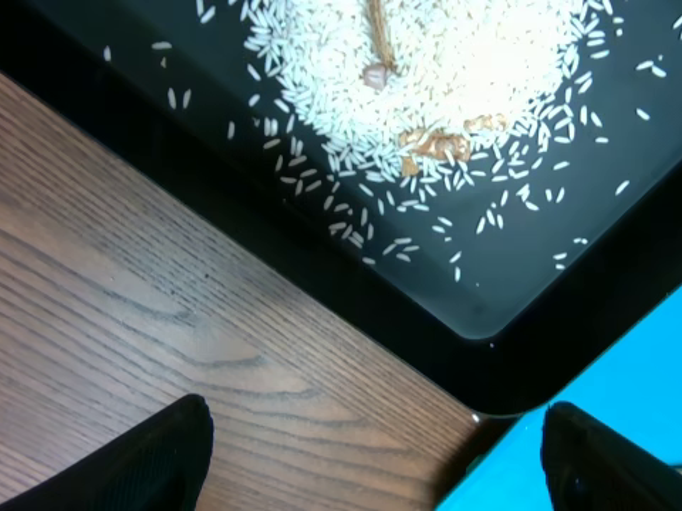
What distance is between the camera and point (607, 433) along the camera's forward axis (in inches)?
2.83

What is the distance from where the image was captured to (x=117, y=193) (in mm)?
192

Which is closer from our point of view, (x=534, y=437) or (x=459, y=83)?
(x=459, y=83)

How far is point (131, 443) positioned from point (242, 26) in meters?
0.143

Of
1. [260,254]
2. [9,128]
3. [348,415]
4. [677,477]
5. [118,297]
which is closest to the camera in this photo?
[677,477]

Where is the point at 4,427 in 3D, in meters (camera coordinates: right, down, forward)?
(-0.164, 0.085, 0.239)

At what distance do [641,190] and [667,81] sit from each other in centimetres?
4.3

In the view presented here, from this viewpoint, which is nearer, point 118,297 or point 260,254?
point 260,254

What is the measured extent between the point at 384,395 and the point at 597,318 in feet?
0.344

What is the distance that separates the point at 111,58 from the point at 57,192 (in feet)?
0.193

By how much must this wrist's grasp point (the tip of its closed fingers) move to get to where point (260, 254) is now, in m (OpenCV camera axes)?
(-0.034, -0.034, 0.067)

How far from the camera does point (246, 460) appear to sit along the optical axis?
0.244 meters

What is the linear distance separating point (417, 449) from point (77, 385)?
0.170 metres

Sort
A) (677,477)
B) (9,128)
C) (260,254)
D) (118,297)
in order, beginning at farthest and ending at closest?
1. (118,297)
2. (9,128)
3. (260,254)
4. (677,477)

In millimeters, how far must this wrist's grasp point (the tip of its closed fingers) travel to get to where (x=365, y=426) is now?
149

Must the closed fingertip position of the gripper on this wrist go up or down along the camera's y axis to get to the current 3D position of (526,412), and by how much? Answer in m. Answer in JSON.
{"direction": "down", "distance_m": 0.028}

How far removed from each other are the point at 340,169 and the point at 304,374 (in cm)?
10.0

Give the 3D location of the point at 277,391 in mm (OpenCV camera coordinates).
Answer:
(-30, 66, 227)

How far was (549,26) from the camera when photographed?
6.32 inches

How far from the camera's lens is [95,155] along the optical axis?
7.37 inches

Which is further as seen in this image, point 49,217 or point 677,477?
point 49,217

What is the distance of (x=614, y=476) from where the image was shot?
0.214 feet

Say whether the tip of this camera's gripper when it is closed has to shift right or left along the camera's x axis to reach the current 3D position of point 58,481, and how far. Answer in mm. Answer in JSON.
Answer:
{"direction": "left", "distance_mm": 44}

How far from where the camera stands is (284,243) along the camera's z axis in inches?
7.06

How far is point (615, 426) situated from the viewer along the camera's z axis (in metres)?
0.229

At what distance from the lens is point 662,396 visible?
0.221 m

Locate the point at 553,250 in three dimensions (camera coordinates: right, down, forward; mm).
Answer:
(92, -2, 193)
